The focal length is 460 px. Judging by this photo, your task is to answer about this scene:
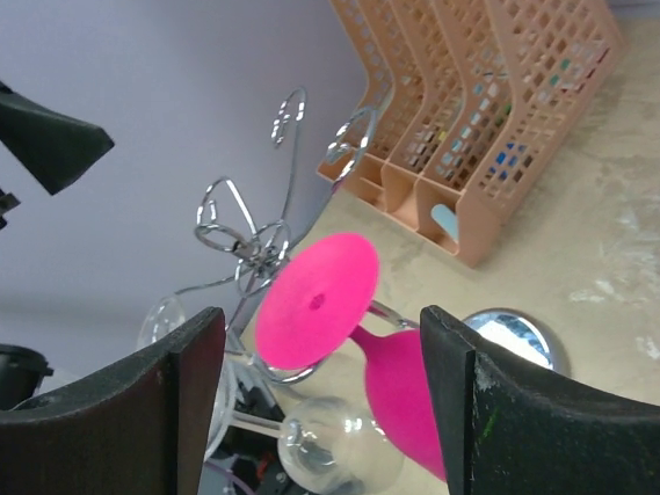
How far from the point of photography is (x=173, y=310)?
0.35m

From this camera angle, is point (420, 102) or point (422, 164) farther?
point (420, 102)

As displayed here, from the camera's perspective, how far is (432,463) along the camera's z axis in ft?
0.88

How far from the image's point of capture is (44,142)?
273 mm

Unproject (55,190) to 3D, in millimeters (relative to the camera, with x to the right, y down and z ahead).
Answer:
(-179, -37, 293)

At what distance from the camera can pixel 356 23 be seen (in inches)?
28.13

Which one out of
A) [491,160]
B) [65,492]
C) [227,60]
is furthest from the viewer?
[227,60]

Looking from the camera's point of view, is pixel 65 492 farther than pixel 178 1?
No

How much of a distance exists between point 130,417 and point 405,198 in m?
0.63

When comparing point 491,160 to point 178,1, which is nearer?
point 491,160

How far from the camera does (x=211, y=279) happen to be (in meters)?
0.91

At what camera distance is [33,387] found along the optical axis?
20.84 inches

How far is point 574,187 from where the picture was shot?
1.706 feet

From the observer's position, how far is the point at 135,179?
2.575 feet

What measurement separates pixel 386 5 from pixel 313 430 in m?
0.58

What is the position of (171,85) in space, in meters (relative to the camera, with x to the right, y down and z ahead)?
(-0.262, -0.267, 0.755)

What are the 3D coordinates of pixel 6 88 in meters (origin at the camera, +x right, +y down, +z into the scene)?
(-0.199, -0.098, 0.278)

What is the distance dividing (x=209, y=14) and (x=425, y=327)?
2.483ft

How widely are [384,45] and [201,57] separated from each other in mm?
305

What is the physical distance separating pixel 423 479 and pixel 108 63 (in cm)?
73.8

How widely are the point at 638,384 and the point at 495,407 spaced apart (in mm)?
404

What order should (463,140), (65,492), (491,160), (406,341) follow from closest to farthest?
(65,492)
(406,341)
(491,160)
(463,140)

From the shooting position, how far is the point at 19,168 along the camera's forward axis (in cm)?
70.7
